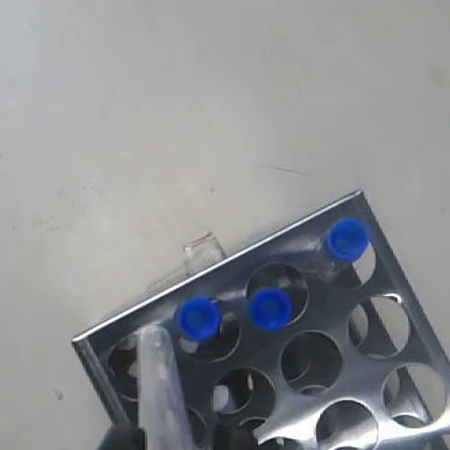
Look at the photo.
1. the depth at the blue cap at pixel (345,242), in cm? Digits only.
19
